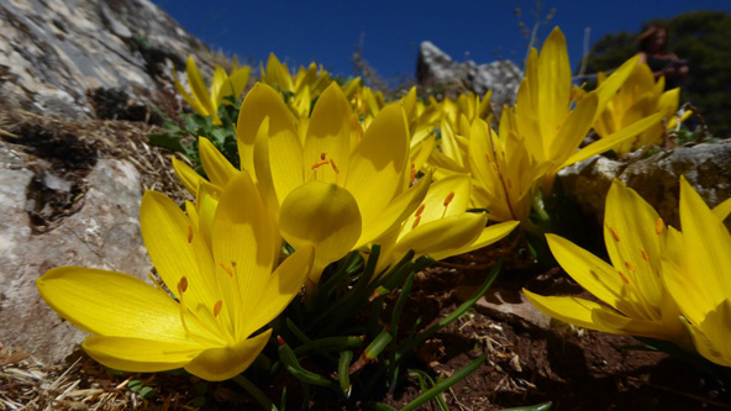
<question>Answer this for the image: the point at (43, 242) closer to the camera than the yellow flower @ (195, 291)?</question>
<answer>no</answer>
<question>Determine the distance from the yellow flower @ (195, 291) to the stamen @ (183, 301). [meters] Tell me briefly.</question>
<answer>~0.007 m</answer>
<question>Could you estimate how far the yellow petal @ (115, 306) is from the camera (meters)? Tell me briefly.</question>
<answer>I'd estimate 0.136 m.</answer>
